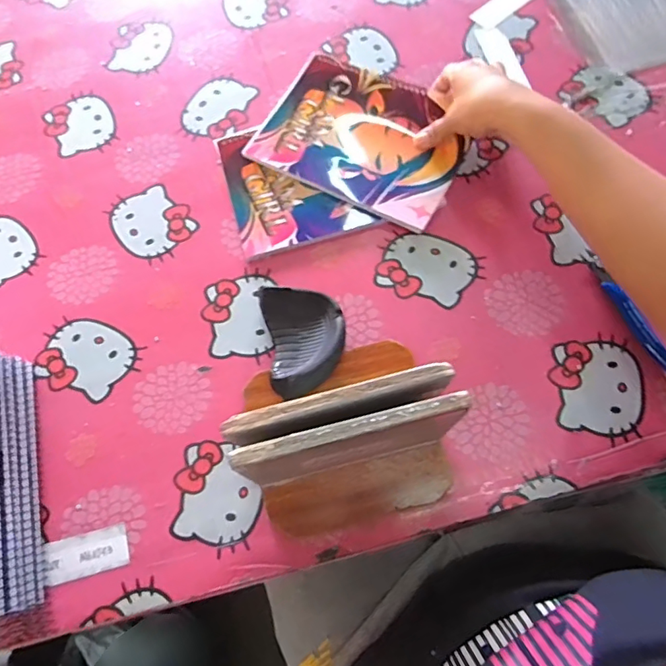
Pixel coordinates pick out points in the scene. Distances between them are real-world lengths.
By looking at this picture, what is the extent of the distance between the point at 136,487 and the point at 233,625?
698 millimetres

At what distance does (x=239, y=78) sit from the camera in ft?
1.855

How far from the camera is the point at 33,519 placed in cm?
39.0

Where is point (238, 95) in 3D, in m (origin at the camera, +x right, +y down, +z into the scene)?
(-0.104, -0.260, 0.557)

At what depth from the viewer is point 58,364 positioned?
17.76 inches

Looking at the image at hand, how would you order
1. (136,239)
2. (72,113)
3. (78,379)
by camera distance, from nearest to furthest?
(78,379), (136,239), (72,113)

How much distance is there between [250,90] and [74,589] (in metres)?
0.507

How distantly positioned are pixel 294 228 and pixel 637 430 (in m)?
0.339

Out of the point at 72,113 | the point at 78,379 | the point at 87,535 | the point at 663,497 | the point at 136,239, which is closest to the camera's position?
the point at 87,535

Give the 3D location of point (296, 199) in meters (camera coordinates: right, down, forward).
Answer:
(-0.036, -0.131, 0.497)

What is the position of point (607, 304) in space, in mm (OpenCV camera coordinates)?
(238, -25, 448)

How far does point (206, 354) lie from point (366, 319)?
0.145 meters

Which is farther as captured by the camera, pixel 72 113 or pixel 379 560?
pixel 72 113

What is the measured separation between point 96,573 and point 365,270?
336 millimetres

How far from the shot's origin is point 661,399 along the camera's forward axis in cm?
41.8

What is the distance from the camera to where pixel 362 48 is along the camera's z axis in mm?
577

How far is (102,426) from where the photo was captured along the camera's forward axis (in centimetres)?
43.0

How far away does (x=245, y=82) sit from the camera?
56.4 cm

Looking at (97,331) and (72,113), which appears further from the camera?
(72,113)

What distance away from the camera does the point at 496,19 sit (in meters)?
0.579

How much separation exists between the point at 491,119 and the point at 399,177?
100mm

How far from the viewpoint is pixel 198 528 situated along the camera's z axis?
39.7cm

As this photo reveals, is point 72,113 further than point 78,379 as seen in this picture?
Yes
